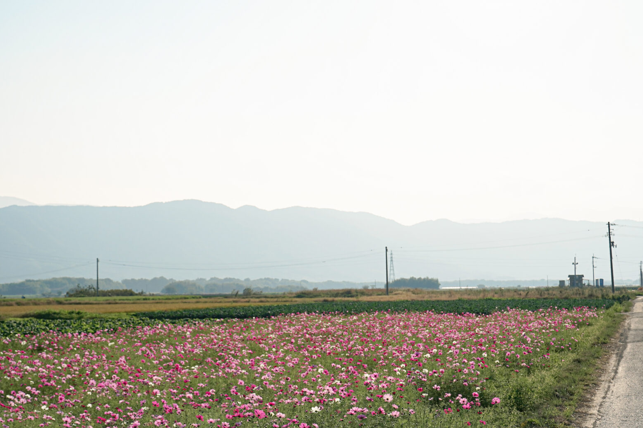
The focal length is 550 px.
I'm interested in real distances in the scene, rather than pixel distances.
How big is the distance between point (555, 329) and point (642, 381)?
792 cm

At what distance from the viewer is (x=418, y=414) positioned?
27.6 ft

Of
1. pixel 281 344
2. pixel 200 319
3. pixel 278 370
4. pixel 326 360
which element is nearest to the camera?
pixel 278 370

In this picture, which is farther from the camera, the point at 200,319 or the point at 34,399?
the point at 200,319

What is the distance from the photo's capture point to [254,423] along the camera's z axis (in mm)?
8162

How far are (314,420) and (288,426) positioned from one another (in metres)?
0.59

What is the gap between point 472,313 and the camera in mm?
35048

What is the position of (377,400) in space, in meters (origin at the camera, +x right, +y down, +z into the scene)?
(0.94, 3.17, 9.22)

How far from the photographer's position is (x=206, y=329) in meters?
23.2

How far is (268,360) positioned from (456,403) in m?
5.41

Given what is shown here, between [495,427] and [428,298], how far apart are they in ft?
190

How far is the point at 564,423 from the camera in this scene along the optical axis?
384 inches

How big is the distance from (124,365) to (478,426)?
9.19 metres

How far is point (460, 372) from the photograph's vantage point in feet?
38.8

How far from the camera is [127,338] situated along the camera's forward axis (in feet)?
68.6

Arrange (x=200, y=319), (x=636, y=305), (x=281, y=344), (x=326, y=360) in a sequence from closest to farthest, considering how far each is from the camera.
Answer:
(x=326, y=360)
(x=281, y=344)
(x=200, y=319)
(x=636, y=305)

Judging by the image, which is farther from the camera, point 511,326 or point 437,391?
point 511,326

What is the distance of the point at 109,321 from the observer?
33.1m

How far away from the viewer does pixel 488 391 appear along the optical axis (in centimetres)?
1087

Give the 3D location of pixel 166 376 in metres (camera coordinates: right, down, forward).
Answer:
(-3.42, 3.63, 12.14)

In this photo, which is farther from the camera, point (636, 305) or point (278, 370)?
point (636, 305)

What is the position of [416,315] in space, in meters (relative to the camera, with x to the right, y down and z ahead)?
(5.10, 5.60, 29.80)

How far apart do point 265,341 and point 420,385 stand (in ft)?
26.1
